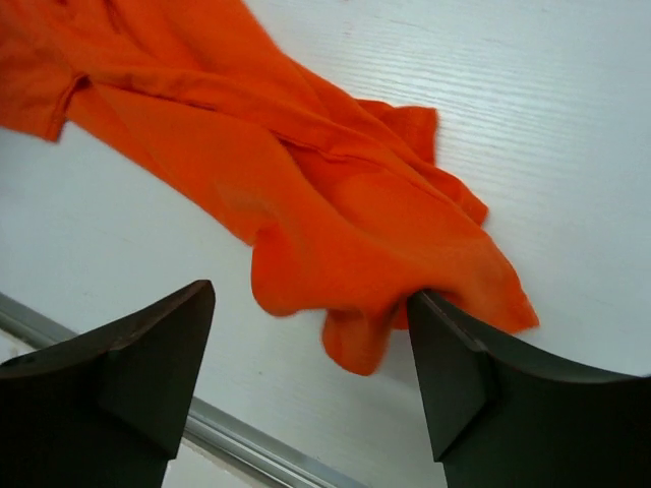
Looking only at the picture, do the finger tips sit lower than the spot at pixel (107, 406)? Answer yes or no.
no
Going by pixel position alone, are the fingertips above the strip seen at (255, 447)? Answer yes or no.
yes
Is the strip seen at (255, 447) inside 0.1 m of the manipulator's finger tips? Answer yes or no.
no
